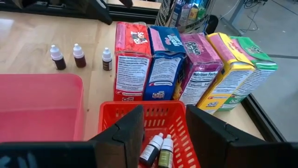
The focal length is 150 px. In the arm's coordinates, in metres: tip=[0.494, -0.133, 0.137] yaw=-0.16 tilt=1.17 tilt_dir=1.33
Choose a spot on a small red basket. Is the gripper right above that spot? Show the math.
Small red basket: at (153, 117)
Where the gripper would land: (142, 163)
Offset right in the picture: about 0.013 m
Offset up in the picture: about 0.061 m
Picture right, in the arm's axes = (cos(yaw), sin(yaw)) = (cos(-0.16), sin(-0.16)) = (0.987, -0.159)
Picture up, in the arm's axes = (-sin(yaw), cos(yaw)) = (0.159, 0.987)
Move = offset right * picture right + offset up * picture up = 0.013 * (0.987, -0.159) + 0.061 * (0.159, 0.987) = (0.023, 0.058) m
Target = tip + move = (0.494, -0.133) + (0.023, 0.058) = (0.517, -0.075) m
Distance to move = sqrt(0.023^2 + 0.058^2) = 0.062 m
Lined up (within 0.02 m)? 0.062 >= 0.02, so no
